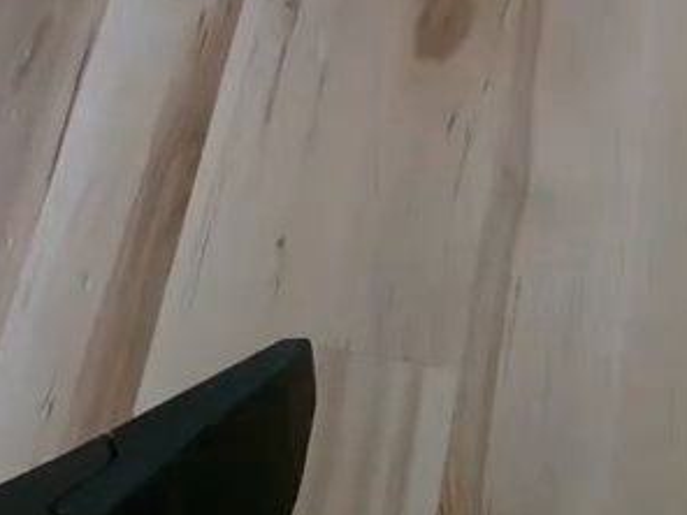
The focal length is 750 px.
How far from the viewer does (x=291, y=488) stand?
101 mm

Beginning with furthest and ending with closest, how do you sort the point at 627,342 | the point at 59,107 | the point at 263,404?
the point at 59,107, the point at 627,342, the point at 263,404

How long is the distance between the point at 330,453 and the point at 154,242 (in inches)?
3.22

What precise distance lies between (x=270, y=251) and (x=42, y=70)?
98mm

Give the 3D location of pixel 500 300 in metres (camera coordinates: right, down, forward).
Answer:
(0.045, 0.012, 0.210)

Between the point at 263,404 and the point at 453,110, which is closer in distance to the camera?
the point at 263,404

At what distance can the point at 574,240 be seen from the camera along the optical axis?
0.210m

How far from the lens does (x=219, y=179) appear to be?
23.6 cm

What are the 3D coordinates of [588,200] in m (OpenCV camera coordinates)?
(0.071, -0.017, 0.212)

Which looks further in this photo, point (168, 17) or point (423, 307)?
point (168, 17)

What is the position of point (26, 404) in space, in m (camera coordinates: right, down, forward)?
(-0.087, 0.042, 0.230)

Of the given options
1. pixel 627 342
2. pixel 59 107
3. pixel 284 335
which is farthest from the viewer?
pixel 59 107

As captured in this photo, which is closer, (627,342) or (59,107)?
(627,342)

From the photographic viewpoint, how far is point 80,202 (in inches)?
9.59

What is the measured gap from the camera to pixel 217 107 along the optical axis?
0.243 metres

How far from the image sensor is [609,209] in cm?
21.0

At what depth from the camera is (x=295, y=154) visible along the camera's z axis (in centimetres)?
23.4

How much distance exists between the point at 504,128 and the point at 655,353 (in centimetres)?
8.0

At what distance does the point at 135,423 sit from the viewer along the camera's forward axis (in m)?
0.083

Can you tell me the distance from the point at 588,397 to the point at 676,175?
0.232 feet

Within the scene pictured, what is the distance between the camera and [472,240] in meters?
0.216

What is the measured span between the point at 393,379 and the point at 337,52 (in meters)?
0.104

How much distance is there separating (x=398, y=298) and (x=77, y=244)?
0.319ft
